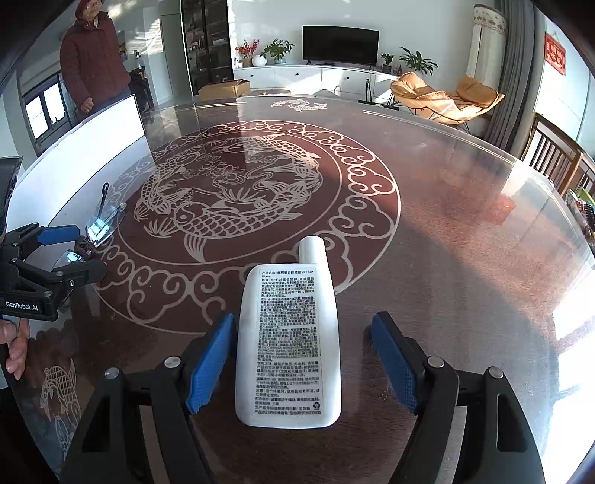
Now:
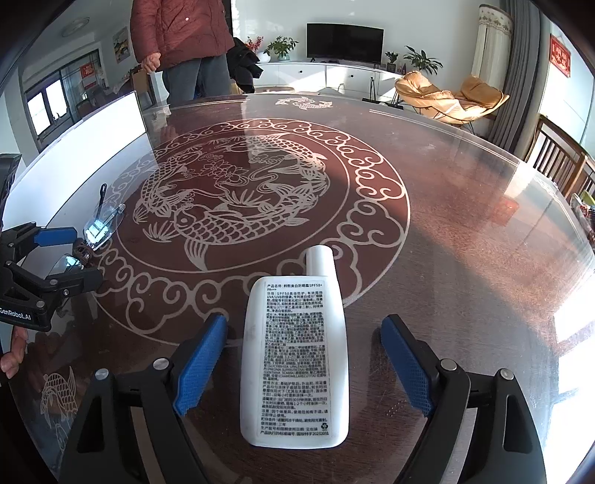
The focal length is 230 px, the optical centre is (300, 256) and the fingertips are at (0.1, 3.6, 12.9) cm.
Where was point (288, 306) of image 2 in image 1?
[282, 292]
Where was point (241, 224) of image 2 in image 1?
[238, 219]
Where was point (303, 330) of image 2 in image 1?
[296, 313]
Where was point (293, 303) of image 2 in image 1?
[286, 289]
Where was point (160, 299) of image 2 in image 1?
[160, 290]
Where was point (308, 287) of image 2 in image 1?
[300, 274]
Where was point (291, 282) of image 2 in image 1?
[284, 269]
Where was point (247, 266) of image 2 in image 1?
[243, 257]
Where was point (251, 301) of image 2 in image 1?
[247, 288]
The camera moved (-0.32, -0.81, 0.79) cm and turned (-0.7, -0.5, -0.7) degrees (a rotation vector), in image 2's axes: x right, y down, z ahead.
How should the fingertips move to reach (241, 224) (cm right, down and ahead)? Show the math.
In image 1: (238, 219)
Lens distortion: small
Without the rotation = (238, 219) rotated by (0.7, 0.5, 0.7) degrees = (240, 215)
Disparity in y = 215 − 224 = -9 px, too small to triangulate
Depth by eye ≈ 17.6 cm
Right of the camera ≈ -4.7 cm
Down from the camera ≈ -2.5 cm
From the fingertips = (right, down, depth) − fingertips = (-4.7, -2.5, 17.6) − (0.1, 3.6, 12.9) = (-4.8, -6.1, 4.7) cm
Would the fingertips close on that exact spot? no
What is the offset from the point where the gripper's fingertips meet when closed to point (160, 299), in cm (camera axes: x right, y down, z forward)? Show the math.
In image 1: (160, 290)
Lens distortion: too large to triangulate
Depth by eye ≈ 13.5 cm
Right of the camera ≈ -9.7 cm
Down from the camera ≈ 3.0 cm
From the fingertips = (right, down, depth) − fingertips = (-9.7, 3.0, 13.5) − (0.1, 3.6, 12.9) = (-9.8, -0.6, 0.6) cm
Would the fingertips close on that exact spot? no
